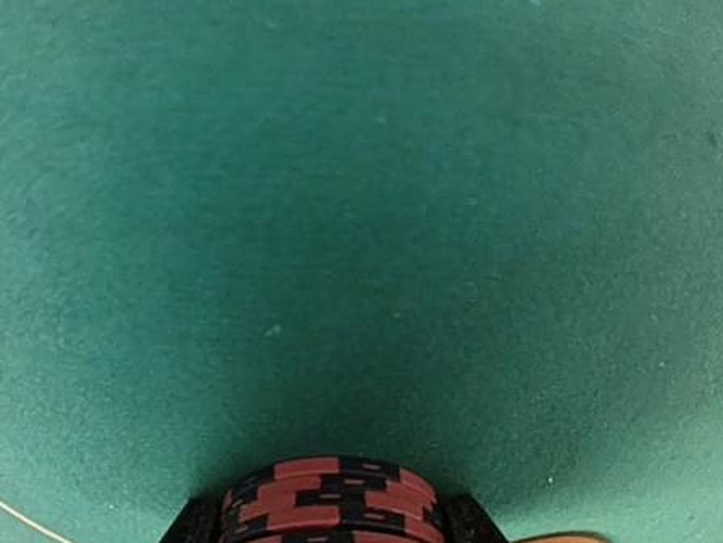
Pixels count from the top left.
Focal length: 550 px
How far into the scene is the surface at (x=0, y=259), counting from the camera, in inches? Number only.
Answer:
2.4
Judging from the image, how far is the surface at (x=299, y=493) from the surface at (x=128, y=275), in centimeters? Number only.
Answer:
4.1
